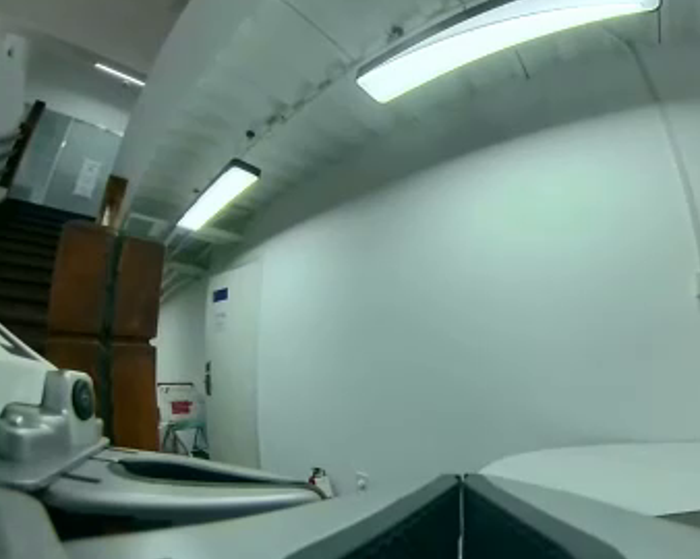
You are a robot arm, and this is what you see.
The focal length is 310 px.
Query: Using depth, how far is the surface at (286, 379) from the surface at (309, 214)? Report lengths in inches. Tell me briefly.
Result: The surface at (286, 379) and the surface at (309, 214) sit about 51.9 in from each other.
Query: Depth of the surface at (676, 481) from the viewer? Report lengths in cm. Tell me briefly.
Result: The surface at (676, 481) has a depth from the camera of 38.3 cm.
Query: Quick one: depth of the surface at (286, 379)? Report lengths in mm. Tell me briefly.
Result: From where the picture was taken, the surface at (286, 379) is about 2479 mm away.
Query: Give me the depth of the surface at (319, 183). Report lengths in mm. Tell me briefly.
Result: In camera coordinates, the surface at (319, 183) has a depth of 2681 mm.
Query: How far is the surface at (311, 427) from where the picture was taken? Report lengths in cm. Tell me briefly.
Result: The estimated depth of the surface at (311, 427) from the camera is 215.0 cm.
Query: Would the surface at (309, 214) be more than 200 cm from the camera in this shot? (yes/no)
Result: Yes.
